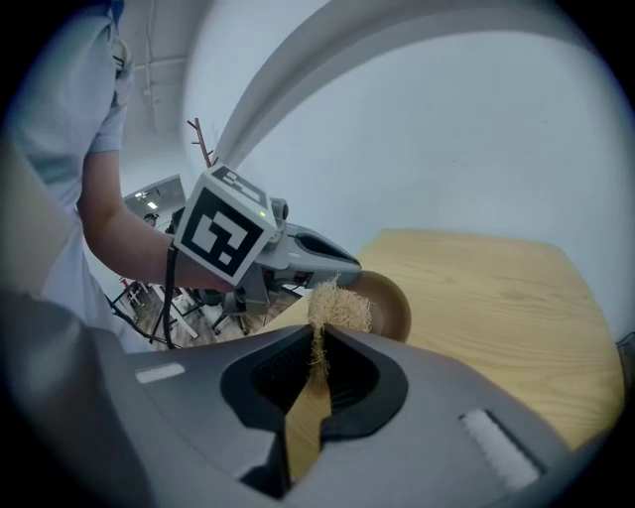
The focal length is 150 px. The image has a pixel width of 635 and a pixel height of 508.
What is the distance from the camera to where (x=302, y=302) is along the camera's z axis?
0.29 m

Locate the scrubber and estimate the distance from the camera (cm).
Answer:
[336,309], 11.8 cm

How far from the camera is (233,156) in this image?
1.02 m

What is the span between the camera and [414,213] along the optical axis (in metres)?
0.43

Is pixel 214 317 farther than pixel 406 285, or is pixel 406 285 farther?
pixel 214 317

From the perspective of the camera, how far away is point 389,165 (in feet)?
1.34

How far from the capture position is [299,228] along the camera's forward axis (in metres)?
0.19

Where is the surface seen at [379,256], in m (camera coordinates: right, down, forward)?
(0.157, 0.008, 0.373)

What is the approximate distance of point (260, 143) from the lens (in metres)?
0.75

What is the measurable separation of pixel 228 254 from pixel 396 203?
507 mm

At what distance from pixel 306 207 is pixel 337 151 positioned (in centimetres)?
33.2

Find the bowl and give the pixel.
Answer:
[389,307]

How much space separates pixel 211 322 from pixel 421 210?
2.06 metres

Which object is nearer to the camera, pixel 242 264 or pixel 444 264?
pixel 242 264

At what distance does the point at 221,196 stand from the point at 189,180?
3.06 m

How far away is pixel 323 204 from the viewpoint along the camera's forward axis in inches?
26.43

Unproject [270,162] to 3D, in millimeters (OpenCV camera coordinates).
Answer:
(-286, -533, 772)

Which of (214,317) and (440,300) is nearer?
(440,300)

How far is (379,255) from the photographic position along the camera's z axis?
0.38 meters
